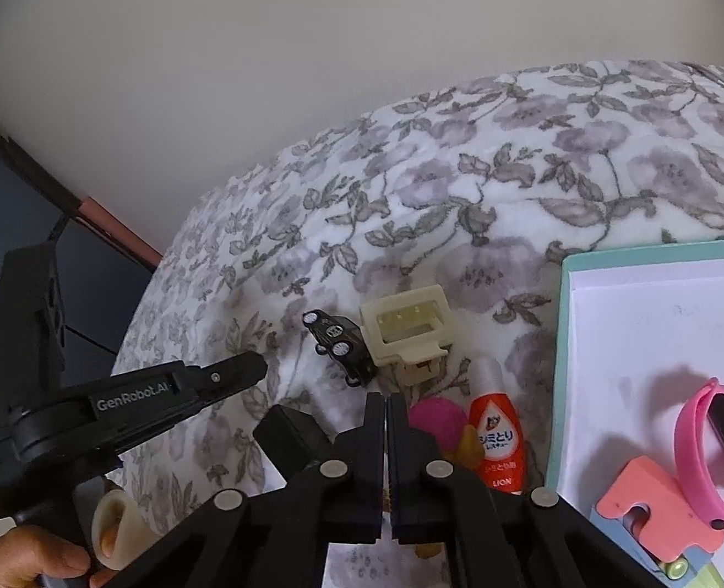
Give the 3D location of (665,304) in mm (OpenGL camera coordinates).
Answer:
(161, -3, -126)

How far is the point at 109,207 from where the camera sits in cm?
115.6

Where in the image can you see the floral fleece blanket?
[484,189]

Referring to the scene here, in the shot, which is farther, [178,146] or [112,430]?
[178,146]

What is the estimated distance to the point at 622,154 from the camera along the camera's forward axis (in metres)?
0.18

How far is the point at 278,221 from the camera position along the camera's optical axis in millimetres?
425

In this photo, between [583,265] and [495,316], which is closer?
[583,265]

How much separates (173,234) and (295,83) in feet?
3.14

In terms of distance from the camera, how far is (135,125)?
65.2 cm

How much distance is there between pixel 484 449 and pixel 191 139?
2.686 feet

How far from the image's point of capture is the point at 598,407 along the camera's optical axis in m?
0.13

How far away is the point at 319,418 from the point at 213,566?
0.19 metres

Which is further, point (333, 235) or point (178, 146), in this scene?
point (178, 146)

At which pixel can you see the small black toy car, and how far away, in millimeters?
(339, 344), 209 millimeters

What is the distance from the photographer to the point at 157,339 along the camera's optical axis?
50.1 centimetres

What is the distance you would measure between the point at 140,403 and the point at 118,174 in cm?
119.1

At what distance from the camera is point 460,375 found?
186 millimetres

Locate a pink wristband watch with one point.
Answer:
(715, 453)

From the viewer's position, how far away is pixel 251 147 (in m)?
0.63

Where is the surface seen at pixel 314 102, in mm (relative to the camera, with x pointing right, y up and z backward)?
(-80, 312, -484)
